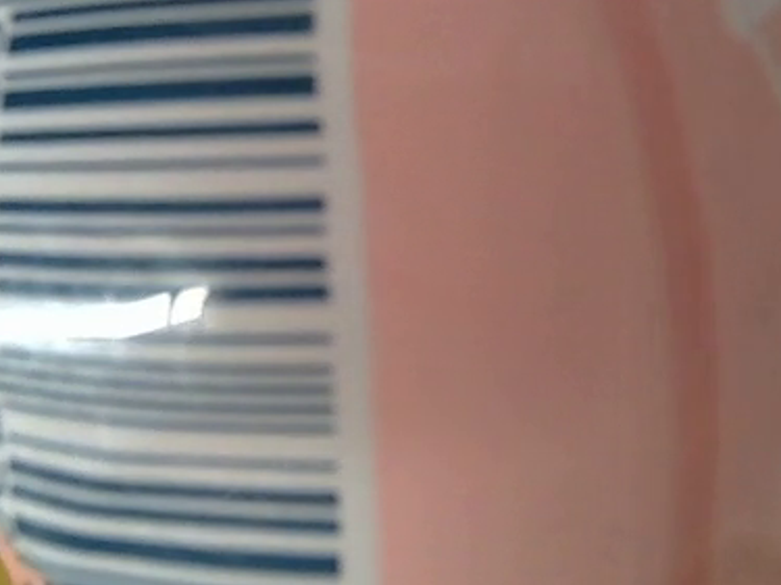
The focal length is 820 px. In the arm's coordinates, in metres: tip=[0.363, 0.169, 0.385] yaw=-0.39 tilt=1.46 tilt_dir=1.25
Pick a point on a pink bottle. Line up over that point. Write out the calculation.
Pink bottle: pixel (384, 234)
Spot straight below the gripper: (360, 553)
Offset right in the picture ~ 0.029 m
Offset up in the picture ~ -0.015 m (as if seen from straight overhead; perspective puts the point's pixel above the landing spot)
Picture right, in the arm's axes = (cos(yaw), sin(yaw)) = (cos(-0.39), sin(-0.39)) = (0.925, -0.380)
Picture up, in the arm's axes = (-sin(yaw), cos(yaw)) = (0.380, 0.925)
Move = offset right * picture right + offset up * picture up = 0.029 * (0.925, -0.380) + (-0.015) * (0.380, 0.925) = (0.021, -0.025) m
New position = tip + move = (0.363, 0.169) + (0.021, -0.025) = (0.384, 0.144) m
Distance to move = sqrt(0.021**2 + (-0.025)**2) = 0.033 m
Lined up to begin with (within 0.02 m)? 0.033 >= 0.02, so no
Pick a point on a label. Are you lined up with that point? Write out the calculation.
Label: pixel (153, 313)
Spot straight below the gripper: (360, 553)
Offset right in the picture ~ 0.014 m (as if seen from straight overhead; perspective puts the point's pixel left of the landing spot)
Offset up in the picture ~ -0.017 m (as if seen from straight overhead; perspective puts the point's pixel above the landing spot)
Picture right, in the arm's axes = (cos(yaw), sin(yaw)) = (cos(-0.39), sin(-0.39)) = (0.925, -0.380)
Picture up, in the arm's axes = (-sin(yaw), cos(yaw)) = (0.380, 0.925)
Move = offset right * picture right + offset up * picture up = 0.014 * (0.925, -0.380) + (-0.017) * (0.380, 0.925) = (0.006, -0.021) m
New position = tip + move = (0.363, 0.169) + (0.006, -0.021) = (0.369, 0.148) m
Distance to move = sqrt(0.006**2 + (-0.021)**2) = 0.022 m
Lined up (within 0.02 m)? 0.022 >= 0.02, so no
